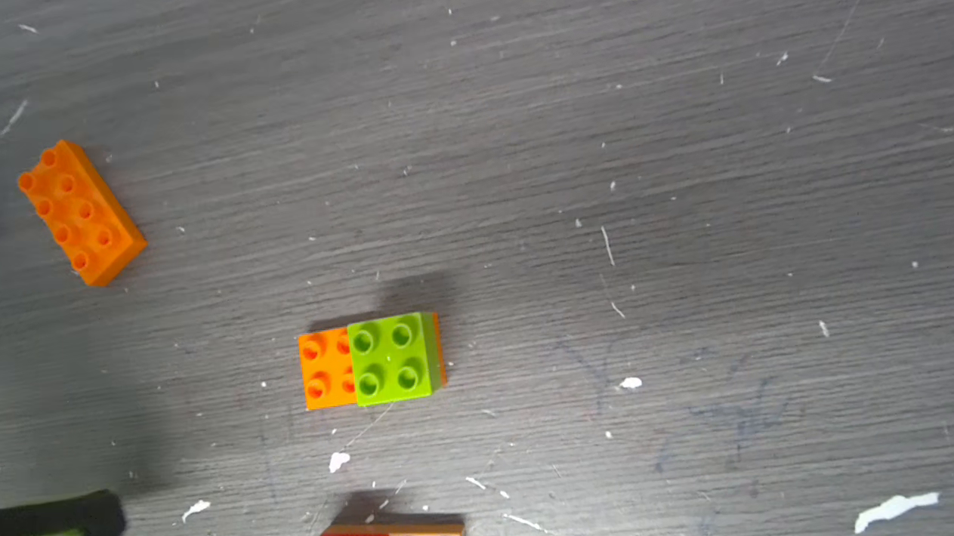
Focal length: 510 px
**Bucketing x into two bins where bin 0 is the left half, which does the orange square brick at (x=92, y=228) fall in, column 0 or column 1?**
column 0

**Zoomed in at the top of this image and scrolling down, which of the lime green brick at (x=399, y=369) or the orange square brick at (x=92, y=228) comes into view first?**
the orange square brick

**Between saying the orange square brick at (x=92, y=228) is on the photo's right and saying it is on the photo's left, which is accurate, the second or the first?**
the second

